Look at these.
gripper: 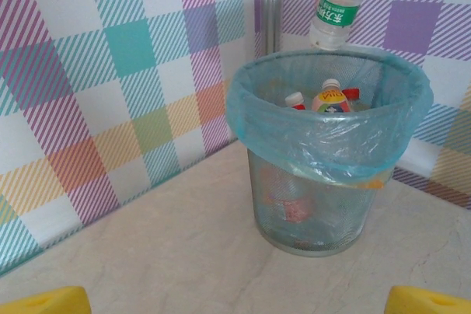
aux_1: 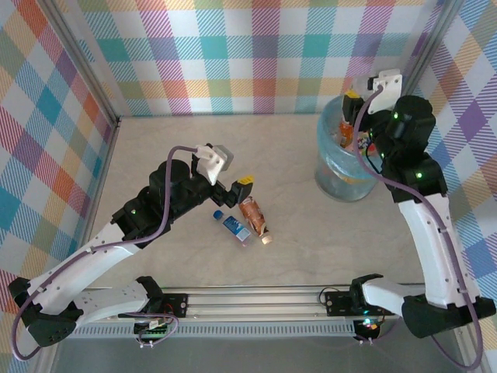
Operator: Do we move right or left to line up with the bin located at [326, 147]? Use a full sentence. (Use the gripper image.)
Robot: Horizontally, the bin located at [326, 147] is offset from the gripper to the right.
